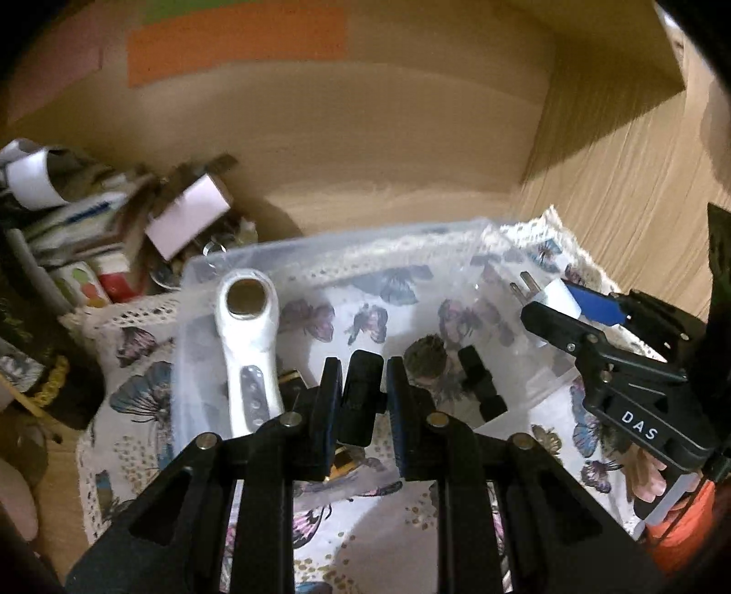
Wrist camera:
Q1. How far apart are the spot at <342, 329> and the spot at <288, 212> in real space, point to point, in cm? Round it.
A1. 15

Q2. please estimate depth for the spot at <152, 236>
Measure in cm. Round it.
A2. 17

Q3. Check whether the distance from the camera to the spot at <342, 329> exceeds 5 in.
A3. yes

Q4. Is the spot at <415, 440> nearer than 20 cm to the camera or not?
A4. yes

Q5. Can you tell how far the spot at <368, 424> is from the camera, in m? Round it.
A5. 0.10

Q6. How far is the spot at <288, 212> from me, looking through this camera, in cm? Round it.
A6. 30

